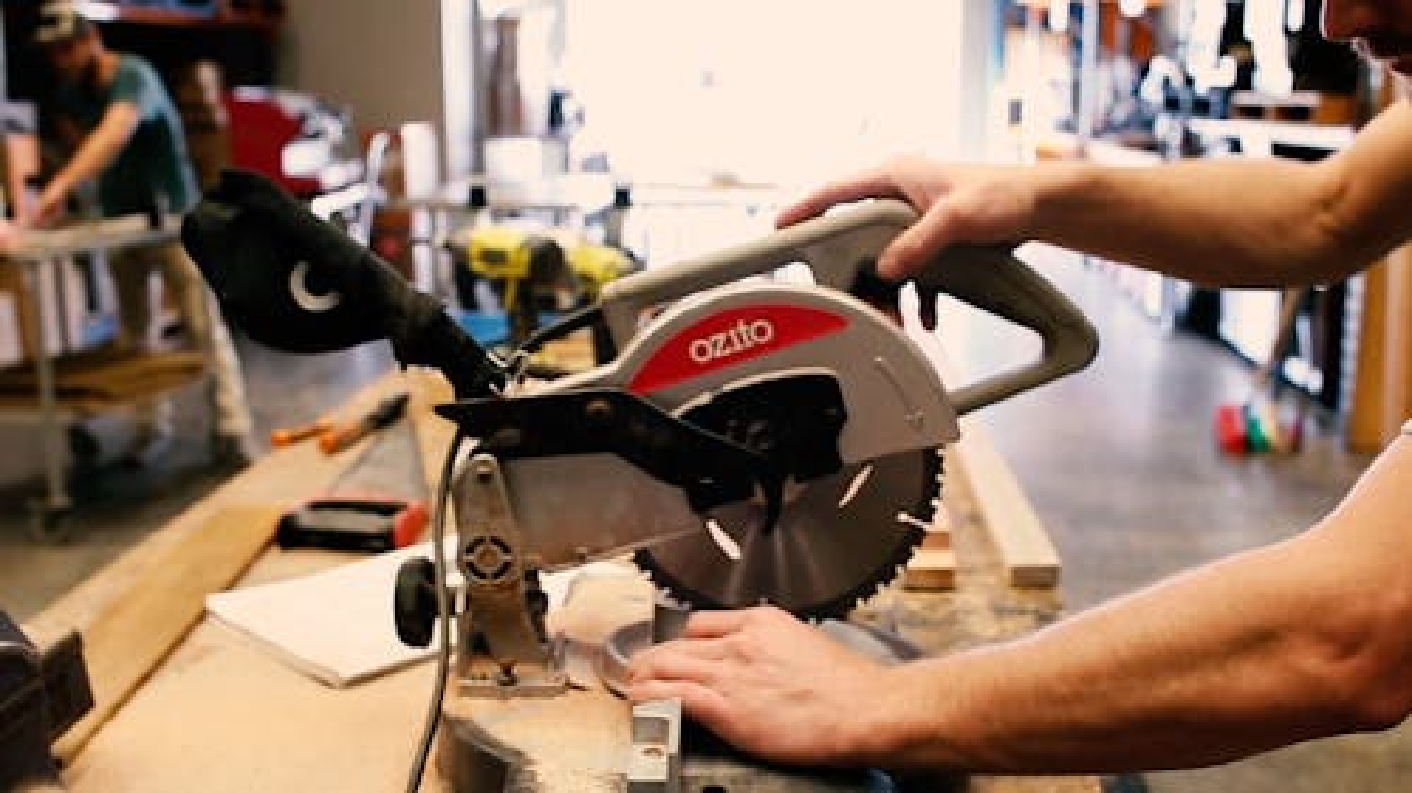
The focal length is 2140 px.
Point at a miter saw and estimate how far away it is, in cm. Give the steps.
Pixel: (650, 427)
Endpoints: (227, 309), (1074, 368)
Apparent size = √((1074 - 227)² + (368 - 309)²) = 849 px
Actual size ≈ 53.5 cm
Distance = focal length × actual size / apparent size = 2140 × 53.5 / 849 = 134.9 cm
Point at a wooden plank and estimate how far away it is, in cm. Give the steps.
Pixel: (184, 571)
Endpoints: (57, 743), (396, 373)
Apparent size = √((396 - 57)² + (743 - 373)²) = 502 px
Actual size ≈ 41.6 cm
Distance = focal length × actual size / apparent size = 2140 × 41.6 / 502 = 177.3 cm
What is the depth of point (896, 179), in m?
1.501
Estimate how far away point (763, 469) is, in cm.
135.0
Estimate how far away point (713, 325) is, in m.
1.325
